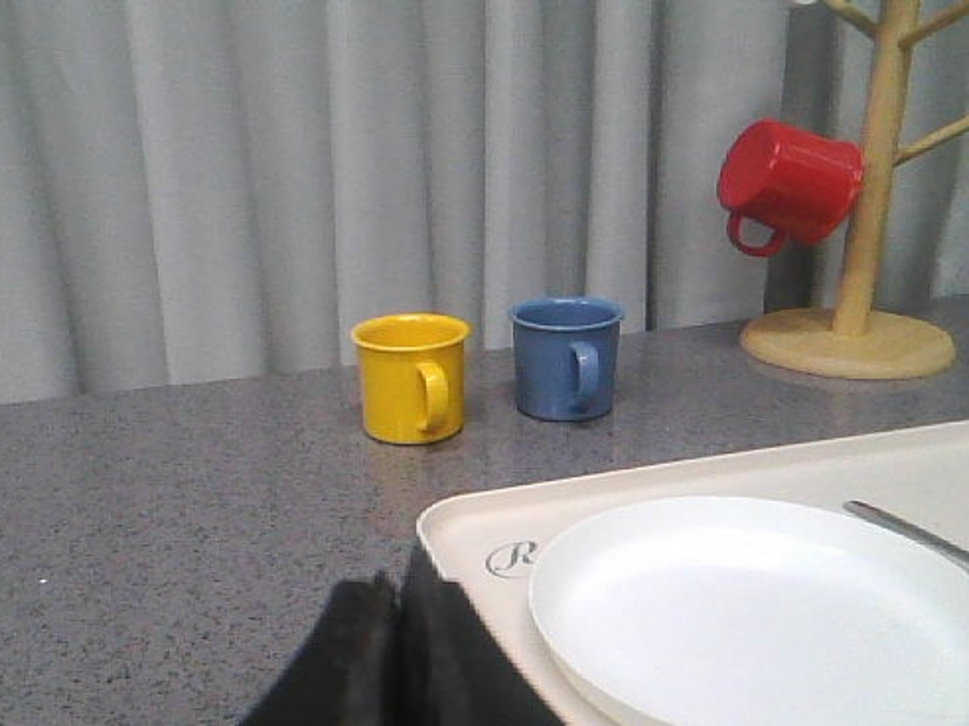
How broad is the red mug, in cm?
Roughly 9.4 cm
